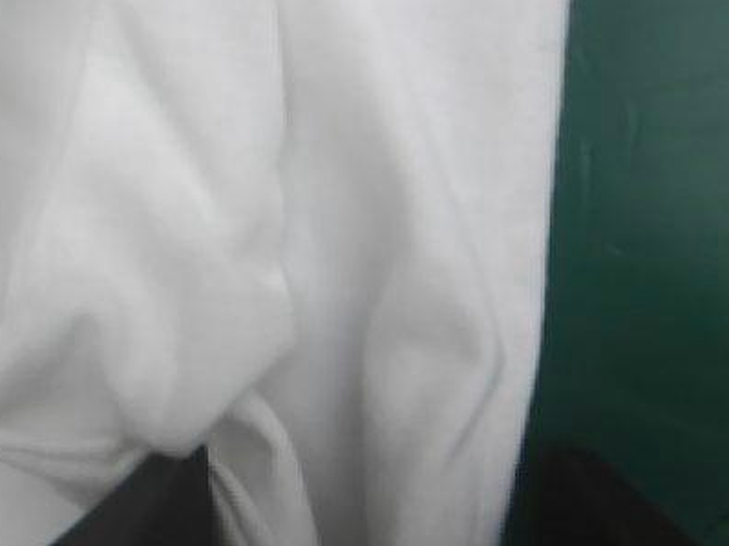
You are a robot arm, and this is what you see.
Guess how far the spot at pixel 161,291 is from the lens.
11.2 centimeters

I'd like the distance from the camera to the spot at pixel 556,282.
11.7 centimeters

What's the range from the camera to the spot at pixel 536,430?
12.3 centimeters

How far off is the spot at pixel 322,430 from whoever took this picture?
12.0 centimeters

Estimate the camera's range to the spot at pixel 432,94.
10.9 centimeters

